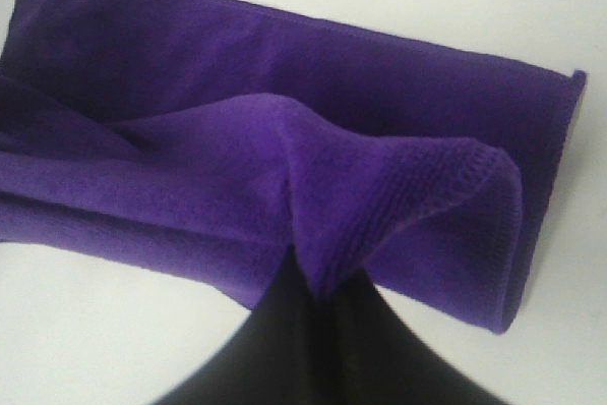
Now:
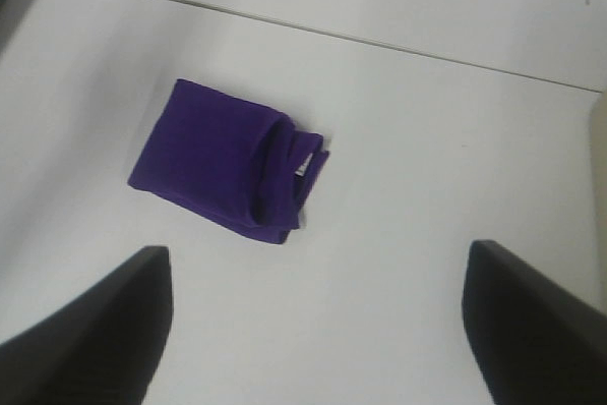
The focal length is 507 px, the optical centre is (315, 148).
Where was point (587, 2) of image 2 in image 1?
out of view
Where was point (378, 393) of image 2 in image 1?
out of view
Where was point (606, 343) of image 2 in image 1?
on the gripper
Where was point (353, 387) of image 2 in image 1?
out of view
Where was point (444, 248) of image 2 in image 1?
out of view
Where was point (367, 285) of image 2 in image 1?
out of view
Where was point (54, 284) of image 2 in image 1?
out of view
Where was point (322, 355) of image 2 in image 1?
out of view
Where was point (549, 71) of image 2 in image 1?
out of view
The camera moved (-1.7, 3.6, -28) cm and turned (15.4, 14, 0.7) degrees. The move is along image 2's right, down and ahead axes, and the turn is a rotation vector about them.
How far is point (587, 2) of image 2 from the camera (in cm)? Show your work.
Same point in image 1: out of view, so can't triangulate
Estimated depth ≈ 51.4 cm
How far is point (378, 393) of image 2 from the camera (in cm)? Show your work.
Same point in image 1: out of view, so can't triangulate
Estimated depth ≈ 43.1 cm
